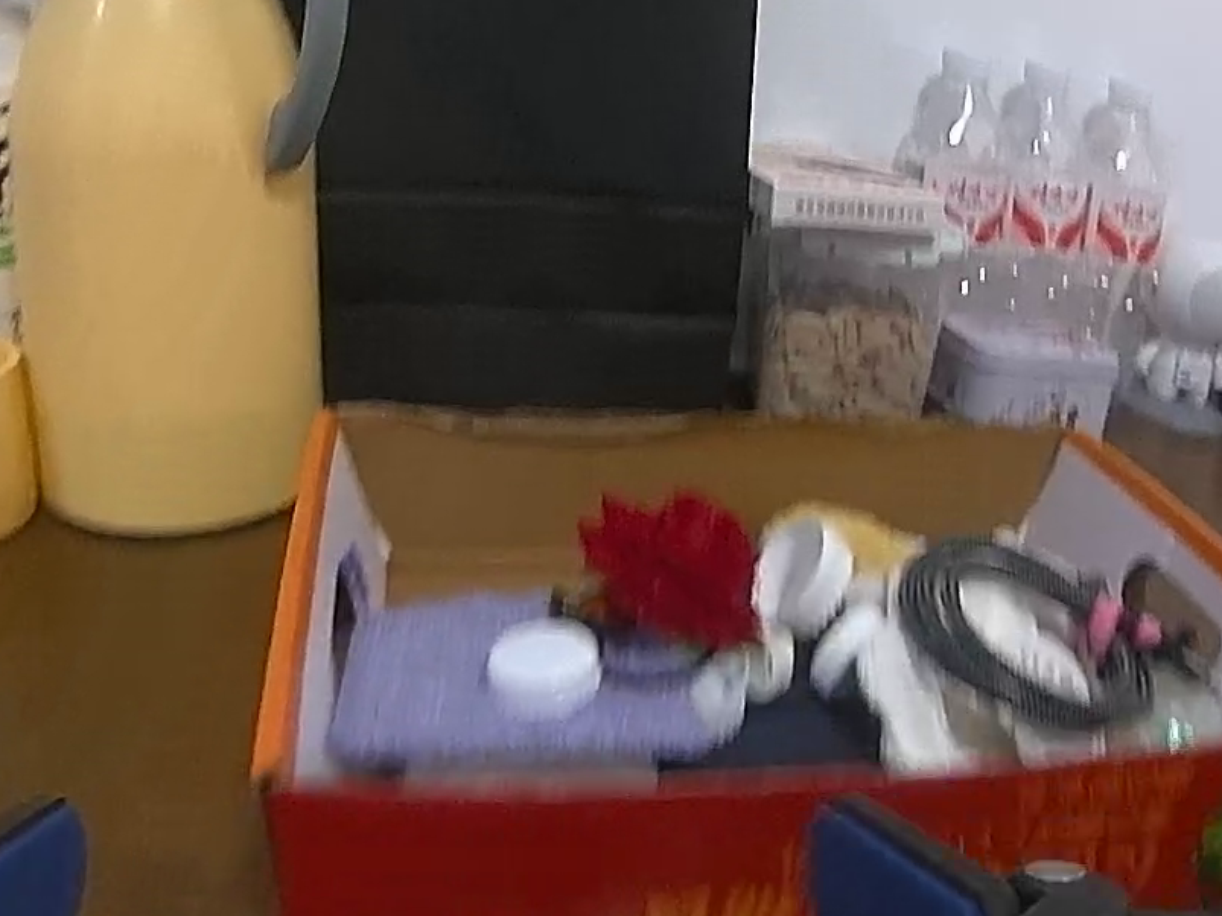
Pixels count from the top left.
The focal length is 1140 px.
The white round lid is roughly 3.2 centimetres across.
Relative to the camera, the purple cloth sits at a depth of 30.4 centimetres.
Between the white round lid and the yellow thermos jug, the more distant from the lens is the yellow thermos jug.
